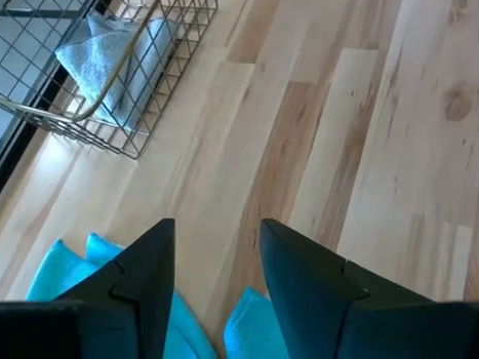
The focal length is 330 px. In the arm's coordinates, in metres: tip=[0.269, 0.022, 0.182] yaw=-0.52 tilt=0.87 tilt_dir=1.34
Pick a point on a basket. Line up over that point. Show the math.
Basket: at (38, 96)
Going straight down, the gripper lands at: (282, 301)
Gap right in the image ≈ -0.301 m
Gap up in the image ≈ 0.282 m
Image right, in the arm's axes = (cos(yaw), sin(yaw)) = (cos(-0.52), sin(-0.52)) = (0.868, -0.497)
Image up, in the arm's axes = (-sin(yaw), cos(yaw)) = (0.497, 0.868)
Move = gap right · image right + gap up · image up = -0.301 · (0.868, -0.497) + 0.282 · (0.497, 0.868) = (-0.121, 0.394) m
New position = tip + move = (0.269, 0.022) + (-0.121, 0.394) = (0.148, 0.416) m
Length of the move = √((-0.121)² + 0.394²) = 0.412 m
Lined up already (within 0.02 m)? 0.412 ≥ 0.02, so no
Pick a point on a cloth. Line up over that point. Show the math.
Cloth: at (254, 342)
Going straight down, the gripper lands at: (282, 301)
Gap right in the image ≈ -0.024 m
Gap up in the image ≈ -0.031 m
Image right, in the arm's axes = (cos(yaw), sin(yaw)) = (cos(-0.52), sin(-0.52)) = (0.868, -0.497)
Image up, in the arm's axes = (-sin(yaw), cos(yaw)) = (0.497, 0.868)
Move = gap right · image right + gap up · image up = -0.024 · (0.868, -0.497) + (-0.031) · (0.497, 0.868) = (-0.036, -0.015) m
New position = tip + move = (0.269, 0.022) + (-0.036, -0.015) = (0.233, 0.007) m
Length of the move = √((-0.036)² + (-0.015)²) = 0.039 m
Lined up already (within 0.02 m)? 0.039 ≥ 0.02, so no
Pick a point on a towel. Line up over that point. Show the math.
Towel: at (65, 268)
Going straight down, the gripper lands at: (282, 301)
Gap right in the image ≈ -0.220 m
Gap up in the image ≈ 0.041 m
Image right, in the arm's axes = (cos(yaw), sin(yaw)) = (cos(-0.52), sin(-0.52)) = (0.868, -0.497)
Image up, in the arm's axes = (-sin(yaw), cos(yaw)) = (0.497, 0.868)
Move = gap right · image right + gap up · image up = -0.220 · (0.868, -0.497) + 0.041 · (0.497, 0.868) = (-0.171, 0.145) m
New position = tip + move = (0.269, 0.022) + (-0.171, 0.145) = (0.098, 0.167) m
Length of the move = √((-0.171)² + 0.145²) = 0.224 m
Lined up already (within 0.02 m)? 0.224 ≥ 0.02, so no
